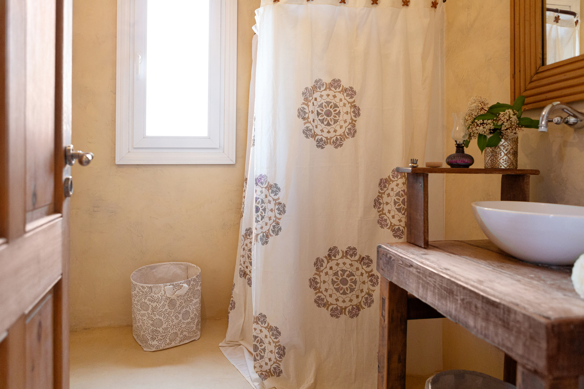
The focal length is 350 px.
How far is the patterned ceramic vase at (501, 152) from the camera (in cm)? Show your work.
Opposite edges: (483, 152), (517, 152)
Actual size ≈ 10.1 cm
Size in the image = 517 − 483 = 34 px
Distance from the camera = focal length × actual size ÷ size in the image = 350 × 10.1 ÷ 34 = 104.0 cm
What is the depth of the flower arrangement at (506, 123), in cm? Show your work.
Opposite edges: (465, 122), (538, 122)
Actual size ≈ 22.0 cm
Size in the image = 538 − 465 = 73 px
Distance from the camera = focal length × actual size ÷ size in the image = 350 × 22.0 ÷ 73 = 105.5 cm
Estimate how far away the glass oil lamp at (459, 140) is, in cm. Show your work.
Opposite edges: (459, 112), (459, 167)
Actual size ≈ 17.1 cm
Size in the image = 167 − 112 = 55 px
Distance from the camera = focal length × actual size ÷ size in the image = 350 × 17.1 ÷ 55 = 108.8 cm
